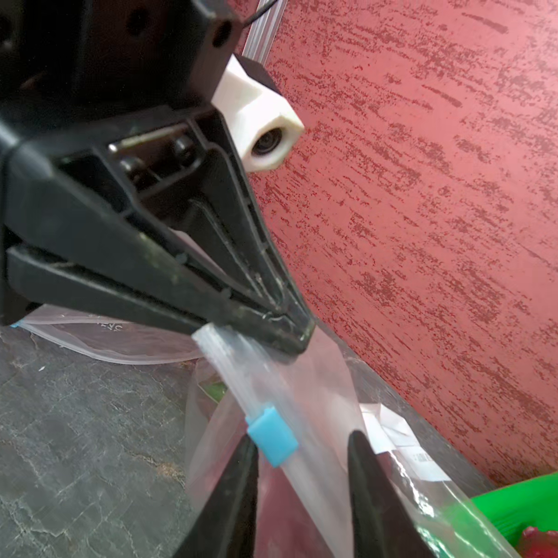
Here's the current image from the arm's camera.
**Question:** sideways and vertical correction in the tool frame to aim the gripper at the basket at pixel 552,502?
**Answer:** right 28.4 cm; down 29.2 cm

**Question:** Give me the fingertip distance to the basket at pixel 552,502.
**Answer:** roughly 43.4 cm

